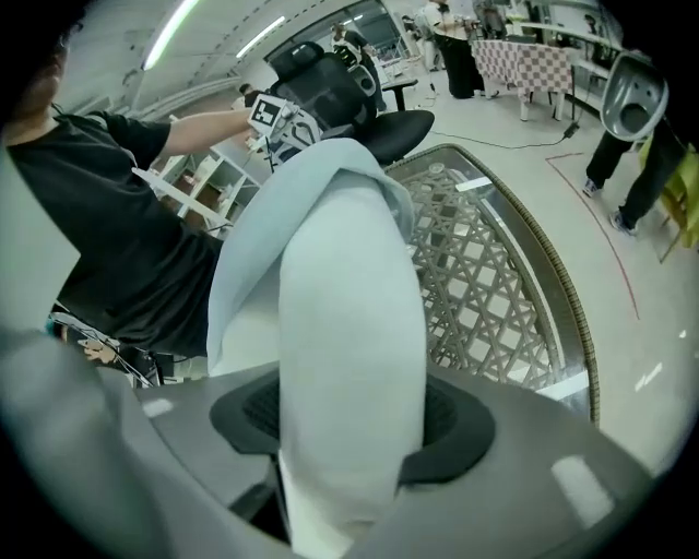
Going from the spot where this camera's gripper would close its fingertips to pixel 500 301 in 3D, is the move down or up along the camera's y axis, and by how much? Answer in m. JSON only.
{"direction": "up", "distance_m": 0.025}

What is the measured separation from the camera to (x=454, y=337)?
0.181 meters

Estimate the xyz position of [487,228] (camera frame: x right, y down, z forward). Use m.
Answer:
(0.208, -0.077, 0.198)

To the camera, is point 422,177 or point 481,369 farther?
point 422,177

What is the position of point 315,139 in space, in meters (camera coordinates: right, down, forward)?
(-0.084, -0.353, 0.333)

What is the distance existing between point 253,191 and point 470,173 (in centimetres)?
292.1

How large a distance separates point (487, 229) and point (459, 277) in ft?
0.298

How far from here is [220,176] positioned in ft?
5.913

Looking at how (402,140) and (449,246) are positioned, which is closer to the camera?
(449,246)

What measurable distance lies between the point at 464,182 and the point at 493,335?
0.852ft

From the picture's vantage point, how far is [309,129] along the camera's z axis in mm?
314

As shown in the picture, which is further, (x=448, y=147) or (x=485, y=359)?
(x=448, y=147)

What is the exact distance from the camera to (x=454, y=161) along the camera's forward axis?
254 millimetres

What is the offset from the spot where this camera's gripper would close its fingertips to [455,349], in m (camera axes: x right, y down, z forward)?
(0.140, 0.034, 0.068)

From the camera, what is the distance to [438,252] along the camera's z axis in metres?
0.232

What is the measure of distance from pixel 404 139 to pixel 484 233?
0.805 metres

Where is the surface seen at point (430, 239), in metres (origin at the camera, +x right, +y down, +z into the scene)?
(0.132, -0.065, 0.245)

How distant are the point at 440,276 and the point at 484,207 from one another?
14.1 cm

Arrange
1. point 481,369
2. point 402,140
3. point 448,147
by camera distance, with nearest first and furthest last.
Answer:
point 481,369 → point 448,147 → point 402,140

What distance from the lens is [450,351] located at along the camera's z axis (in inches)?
7.03

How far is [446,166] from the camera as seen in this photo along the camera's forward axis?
263 mm

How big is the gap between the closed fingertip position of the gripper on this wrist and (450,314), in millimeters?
166

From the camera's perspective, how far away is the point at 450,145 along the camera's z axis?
264 millimetres

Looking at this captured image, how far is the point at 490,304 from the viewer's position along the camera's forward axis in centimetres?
16.9

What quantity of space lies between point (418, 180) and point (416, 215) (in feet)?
0.295

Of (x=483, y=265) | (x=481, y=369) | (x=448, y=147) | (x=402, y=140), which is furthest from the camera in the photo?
(x=402, y=140)
